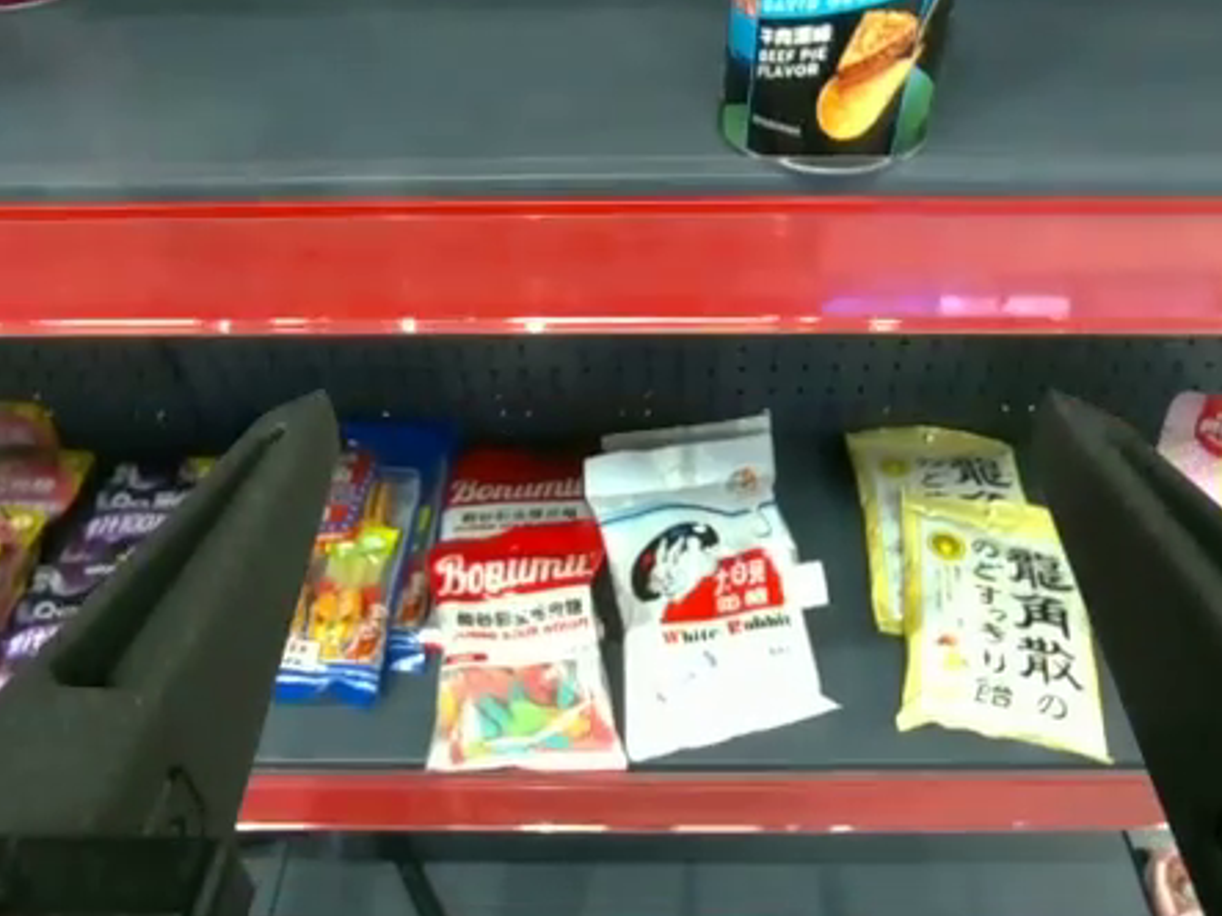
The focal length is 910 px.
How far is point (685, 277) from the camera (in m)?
0.272
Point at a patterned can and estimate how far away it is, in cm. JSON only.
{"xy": [839, 59], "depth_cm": 24.9}
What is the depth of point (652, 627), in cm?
61.4
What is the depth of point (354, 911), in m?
0.904
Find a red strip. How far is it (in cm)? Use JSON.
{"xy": [613, 263], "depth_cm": 27.1}
